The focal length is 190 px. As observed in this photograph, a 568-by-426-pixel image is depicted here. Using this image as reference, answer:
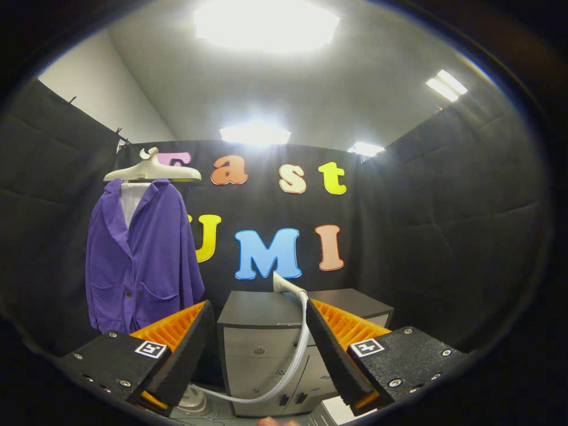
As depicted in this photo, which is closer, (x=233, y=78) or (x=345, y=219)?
(x=345, y=219)

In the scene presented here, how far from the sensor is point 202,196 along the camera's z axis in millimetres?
1032

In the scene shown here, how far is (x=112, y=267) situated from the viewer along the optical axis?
0.38 meters

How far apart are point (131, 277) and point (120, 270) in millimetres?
53

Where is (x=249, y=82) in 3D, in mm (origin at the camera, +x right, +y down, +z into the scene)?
(-356, -1917, 1903)

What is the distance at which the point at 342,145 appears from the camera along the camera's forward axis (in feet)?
10.73

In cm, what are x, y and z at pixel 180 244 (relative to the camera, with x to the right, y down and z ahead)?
(-28.1, 9.9, 47.1)

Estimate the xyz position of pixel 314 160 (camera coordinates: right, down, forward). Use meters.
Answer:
(0.218, -0.419, 1.290)

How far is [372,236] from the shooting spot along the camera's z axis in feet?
3.69

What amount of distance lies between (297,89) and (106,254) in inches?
106.50

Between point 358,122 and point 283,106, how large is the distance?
122.1cm

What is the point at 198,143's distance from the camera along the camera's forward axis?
111.9 centimetres

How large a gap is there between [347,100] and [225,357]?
121.94 inches

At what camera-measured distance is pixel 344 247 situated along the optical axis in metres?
1.11

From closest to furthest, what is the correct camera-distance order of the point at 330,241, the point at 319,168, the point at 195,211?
the point at 195,211 < the point at 330,241 < the point at 319,168

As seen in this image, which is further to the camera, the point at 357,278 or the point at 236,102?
the point at 236,102

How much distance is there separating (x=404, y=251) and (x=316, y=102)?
243.4cm

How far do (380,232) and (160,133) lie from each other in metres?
3.10

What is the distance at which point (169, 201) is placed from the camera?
47.5 centimetres

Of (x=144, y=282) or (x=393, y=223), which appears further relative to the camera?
(x=393, y=223)

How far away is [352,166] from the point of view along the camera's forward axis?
1346mm

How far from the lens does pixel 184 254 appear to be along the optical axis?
465mm

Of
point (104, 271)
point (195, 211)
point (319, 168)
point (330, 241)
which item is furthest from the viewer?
point (319, 168)
